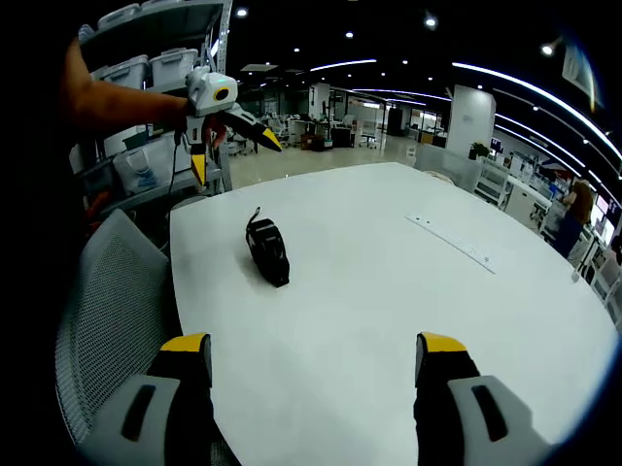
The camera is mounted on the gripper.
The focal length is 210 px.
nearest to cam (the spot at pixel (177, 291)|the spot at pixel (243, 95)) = spot at pixel (177, 291)
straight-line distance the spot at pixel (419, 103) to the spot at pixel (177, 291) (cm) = 688
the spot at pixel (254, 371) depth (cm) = 21
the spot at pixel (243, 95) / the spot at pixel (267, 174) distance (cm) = 381
